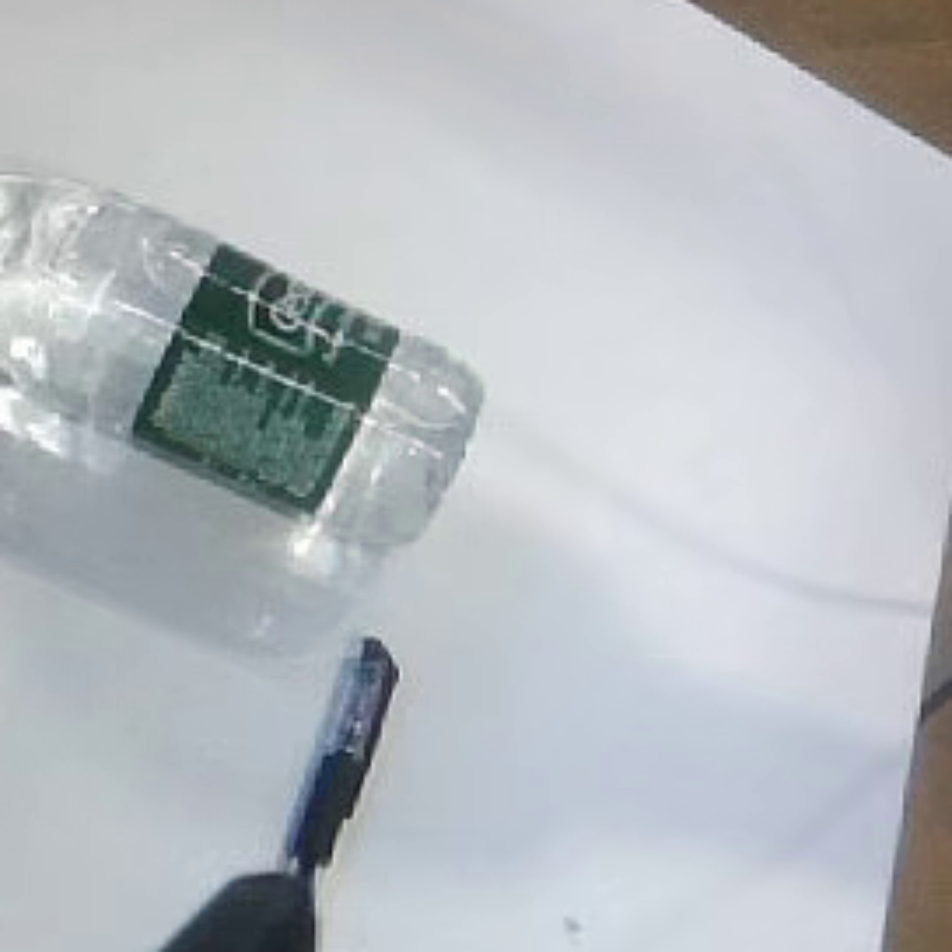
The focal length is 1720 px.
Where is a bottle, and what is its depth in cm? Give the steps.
Location: (141, 327)
Opposite edges: (88, 425), (184, 230)
Size in the image = sqrt((184 - 88)^2 + (425 - 230)^2) = 217 px
Actual size: about 6.0 cm
Distance = focal length * actual size / size in the image = 1720 * 6.0 / 217 = 47.6 cm
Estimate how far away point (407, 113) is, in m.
0.587
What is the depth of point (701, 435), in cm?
58.1
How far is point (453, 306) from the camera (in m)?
0.557
